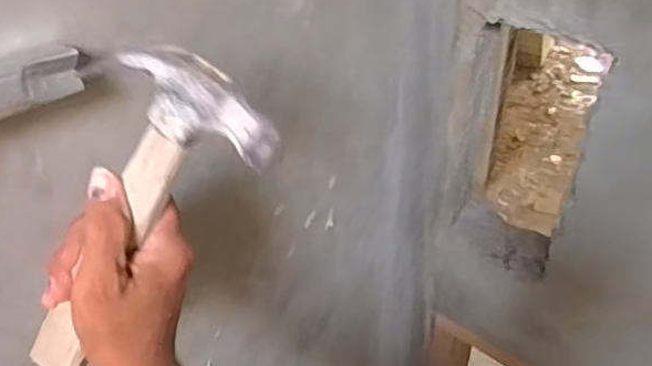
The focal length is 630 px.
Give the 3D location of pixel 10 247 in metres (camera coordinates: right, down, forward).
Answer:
(-0.224, 0.046, 0.438)

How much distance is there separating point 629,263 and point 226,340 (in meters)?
0.529

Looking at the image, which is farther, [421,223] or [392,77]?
[421,223]

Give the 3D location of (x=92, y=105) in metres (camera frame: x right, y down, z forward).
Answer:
(-0.168, -0.056, 0.447)

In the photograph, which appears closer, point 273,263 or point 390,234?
point 273,263

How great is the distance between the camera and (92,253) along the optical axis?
0.354m

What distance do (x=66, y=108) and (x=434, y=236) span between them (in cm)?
74.9

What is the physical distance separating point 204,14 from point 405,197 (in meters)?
0.527

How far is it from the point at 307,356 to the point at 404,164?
12.09 inches

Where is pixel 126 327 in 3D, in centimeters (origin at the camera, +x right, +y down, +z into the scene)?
(-11.7, 8.5, 36.5)

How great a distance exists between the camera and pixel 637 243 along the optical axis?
2.688 feet

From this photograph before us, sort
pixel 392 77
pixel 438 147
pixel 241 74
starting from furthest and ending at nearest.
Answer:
pixel 438 147
pixel 392 77
pixel 241 74

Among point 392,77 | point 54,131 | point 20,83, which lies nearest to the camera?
point 20,83

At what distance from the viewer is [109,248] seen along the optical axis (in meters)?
0.358

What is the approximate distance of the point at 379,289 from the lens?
994mm

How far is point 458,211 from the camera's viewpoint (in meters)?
1.067

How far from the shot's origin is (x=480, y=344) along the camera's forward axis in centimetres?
122.1

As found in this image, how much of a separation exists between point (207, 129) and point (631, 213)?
64.1cm

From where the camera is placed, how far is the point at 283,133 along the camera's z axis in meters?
0.621

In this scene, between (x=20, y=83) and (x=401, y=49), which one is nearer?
(x=20, y=83)

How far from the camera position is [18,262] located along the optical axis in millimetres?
447

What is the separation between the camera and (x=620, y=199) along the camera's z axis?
31.46 inches

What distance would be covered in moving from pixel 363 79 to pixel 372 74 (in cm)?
1.7
